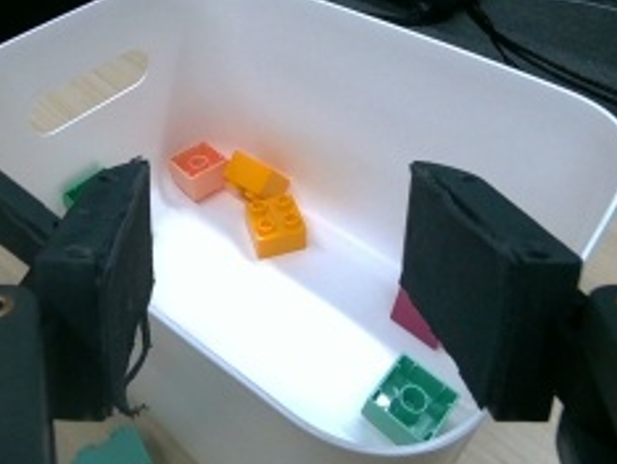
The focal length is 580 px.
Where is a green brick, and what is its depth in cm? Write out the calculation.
Position in the image: (410, 399)
Endpoints: (387, 435), (434, 375)
Size in the image = √((434 - 387)² + (435 - 375)²) = 76 px
True size ≈ 3.6 cm
Distance from the camera = focal length · true size / size in the image = 580 · 3.6 / 76 = 27.5 cm
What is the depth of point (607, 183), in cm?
21.3
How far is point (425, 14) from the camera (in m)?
1.79
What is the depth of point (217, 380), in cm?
16.3
